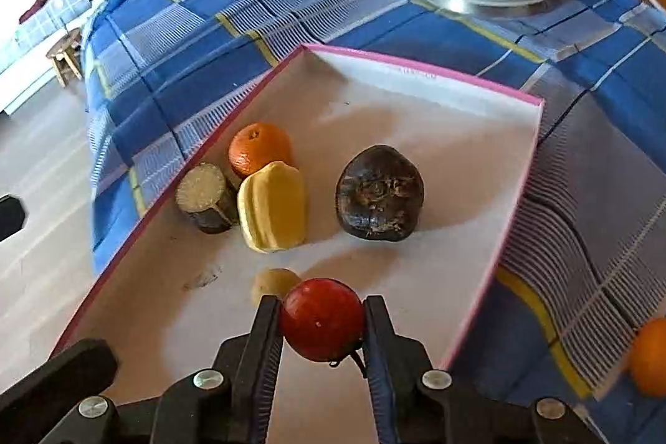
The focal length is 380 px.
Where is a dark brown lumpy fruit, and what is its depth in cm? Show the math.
Position in the image: (379, 193)
Edges: (373, 240), (387, 146)
Size in pixels = sqrt((387 - 373)**2 + (240 - 146)**2) = 95 px
Real size ~ 4.9 cm
Distance from the camera = focal length * real size / size in pixels = 380 * 4.9 / 95 = 19.6 cm
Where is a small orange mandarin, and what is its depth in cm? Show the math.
Position in the image: (259, 148)
Edges: (227, 156), (289, 139)
Size in pixels = sqrt((289 - 227)**2 + (156 - 139)**2) = 64 px
Real size ~ 4.0 cm
Distance from the camera = focal length * real size / size in pixels = 380 * 4.0 / 64 = 23.8 cm
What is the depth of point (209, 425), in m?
0.067
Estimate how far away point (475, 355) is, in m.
0.153
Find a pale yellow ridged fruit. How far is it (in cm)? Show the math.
Position in the image: (271, 215)
Edges: (266, 164), (281, 250)
Size in pixels = sqrt((281 - 266)**2 + (250 - 164)**2) = 87 px
Real size ~ 4.6 cm
Distance from the camera = focal length * real size / size in pixels = 380 * 4.6 / 87 = 20.1 cm
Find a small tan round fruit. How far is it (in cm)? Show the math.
Position in the image: (275, 284)
Edges: (251, 290), (297, 275)
Size in pixels = sqrt((297 - 251)**2 + (290 - 275)**2) = 48 px
Real size ~ 2.4 cm
Distance from the camera = focal length * real size / size in pixels = 380 * 2.4 / 48 = 19.0 cm
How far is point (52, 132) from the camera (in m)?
1.463
